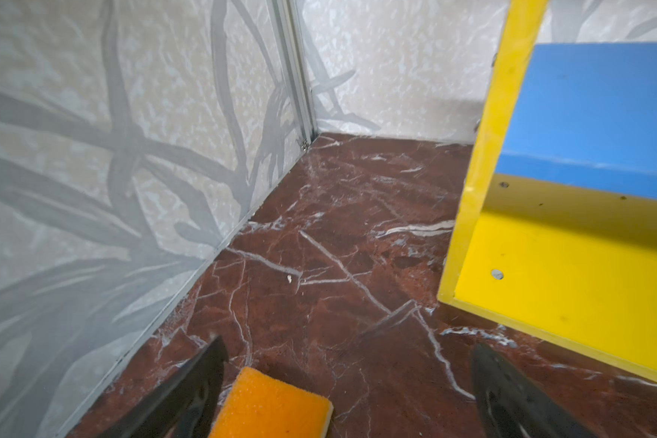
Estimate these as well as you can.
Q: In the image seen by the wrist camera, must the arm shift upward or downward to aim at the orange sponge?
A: down
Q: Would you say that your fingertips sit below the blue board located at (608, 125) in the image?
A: yes
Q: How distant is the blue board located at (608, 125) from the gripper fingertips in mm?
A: roughly 171 mm
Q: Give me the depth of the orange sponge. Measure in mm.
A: roughly 167 mm
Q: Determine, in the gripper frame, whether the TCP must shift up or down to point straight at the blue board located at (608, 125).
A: up
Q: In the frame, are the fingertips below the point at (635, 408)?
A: no
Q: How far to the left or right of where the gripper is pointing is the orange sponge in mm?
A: left: 52 mm
